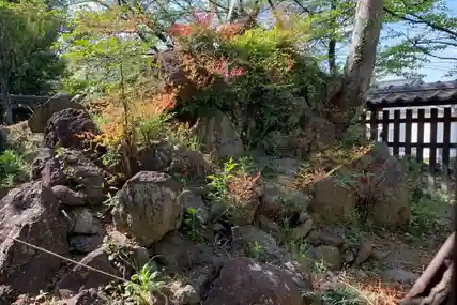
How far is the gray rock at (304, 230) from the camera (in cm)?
396.3
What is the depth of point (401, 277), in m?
3.715
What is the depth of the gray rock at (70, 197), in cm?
342.4
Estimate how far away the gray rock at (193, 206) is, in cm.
354.3
